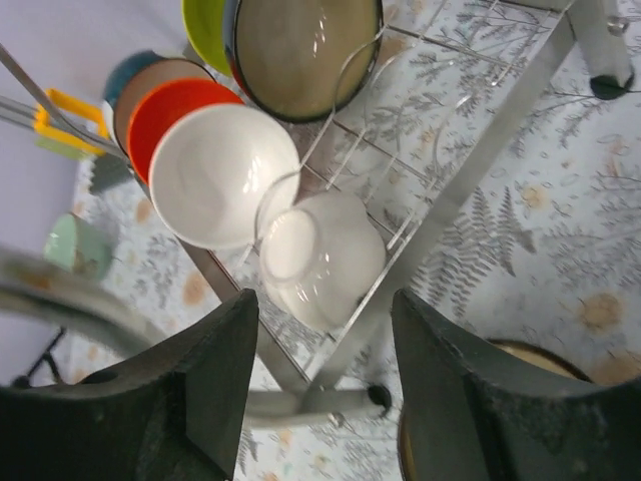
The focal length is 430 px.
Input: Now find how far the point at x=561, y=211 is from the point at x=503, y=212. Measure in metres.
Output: 0.036 metres
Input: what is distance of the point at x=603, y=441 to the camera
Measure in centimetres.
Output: 4.0 centimetres
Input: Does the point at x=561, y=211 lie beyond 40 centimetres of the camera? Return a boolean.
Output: False
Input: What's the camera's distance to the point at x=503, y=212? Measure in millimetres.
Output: 290 millimetres
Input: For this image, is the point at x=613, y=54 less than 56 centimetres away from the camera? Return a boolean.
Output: True
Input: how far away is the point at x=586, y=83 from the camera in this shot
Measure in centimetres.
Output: 27.5 centimetres
